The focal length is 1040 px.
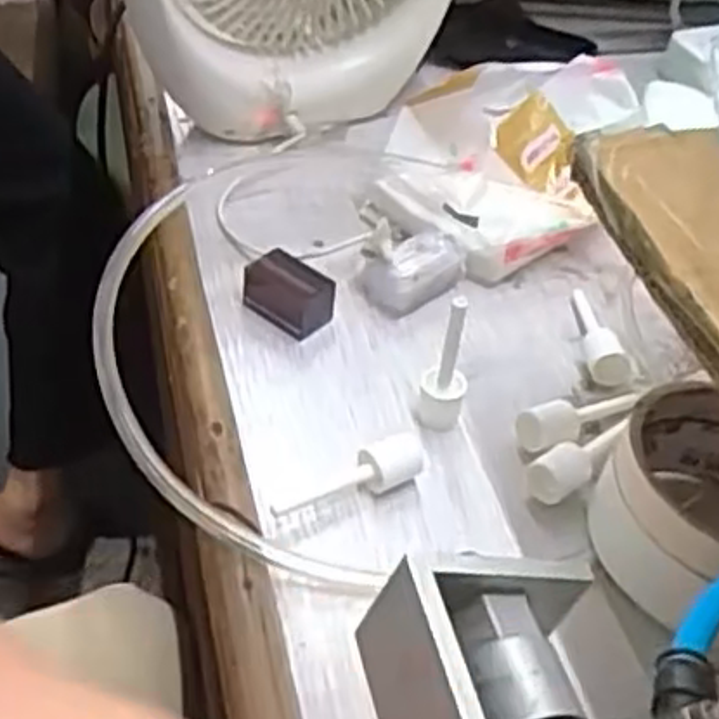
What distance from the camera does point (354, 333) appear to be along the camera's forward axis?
0.495m

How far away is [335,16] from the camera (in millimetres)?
612

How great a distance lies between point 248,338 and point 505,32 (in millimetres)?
348

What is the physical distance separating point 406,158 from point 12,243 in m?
0.634

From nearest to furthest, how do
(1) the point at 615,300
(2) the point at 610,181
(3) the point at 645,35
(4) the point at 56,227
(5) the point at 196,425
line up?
(2) the point at 610,181
(5) the point at 196,425
(1) the point at 615,300
(3) the point at 645,35
(4) the point at 56,227

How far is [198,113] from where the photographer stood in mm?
595

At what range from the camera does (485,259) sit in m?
0.512

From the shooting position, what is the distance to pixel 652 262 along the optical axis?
12.77 inches

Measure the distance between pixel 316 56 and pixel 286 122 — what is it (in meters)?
0.057

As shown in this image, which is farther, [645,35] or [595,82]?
[645,35]

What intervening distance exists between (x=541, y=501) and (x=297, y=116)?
281 mm

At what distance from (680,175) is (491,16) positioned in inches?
16.39

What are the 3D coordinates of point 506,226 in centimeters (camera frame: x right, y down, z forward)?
(7.3, -6.6, 51.1)

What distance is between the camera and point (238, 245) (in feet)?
1.706

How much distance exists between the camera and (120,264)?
0.428 metres

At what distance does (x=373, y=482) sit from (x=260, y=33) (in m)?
0.300

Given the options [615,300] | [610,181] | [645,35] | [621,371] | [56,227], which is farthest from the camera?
[56,227]

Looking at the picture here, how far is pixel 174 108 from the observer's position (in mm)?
611

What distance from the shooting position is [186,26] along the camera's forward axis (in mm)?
564

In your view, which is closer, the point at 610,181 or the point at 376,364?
the point at 610,181

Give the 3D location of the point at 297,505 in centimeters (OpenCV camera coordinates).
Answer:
(-2.4, 5.5, 40.4)

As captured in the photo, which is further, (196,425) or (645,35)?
(645,35)

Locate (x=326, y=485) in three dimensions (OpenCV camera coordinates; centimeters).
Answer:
(-1.3, 4.9, 41.0)
